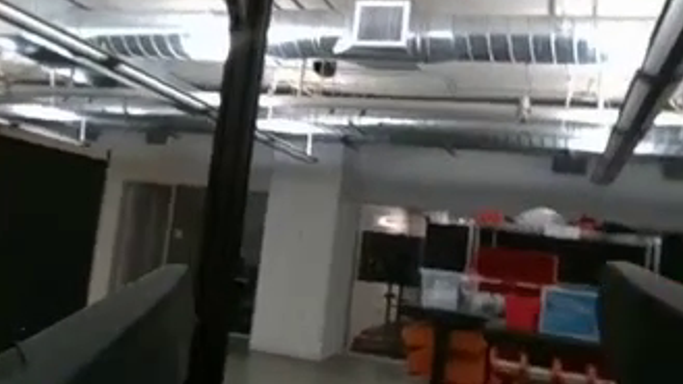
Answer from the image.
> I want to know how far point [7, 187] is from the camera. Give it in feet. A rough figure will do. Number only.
9
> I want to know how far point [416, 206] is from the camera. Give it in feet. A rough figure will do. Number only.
19
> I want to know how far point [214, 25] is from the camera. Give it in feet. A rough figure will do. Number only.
16
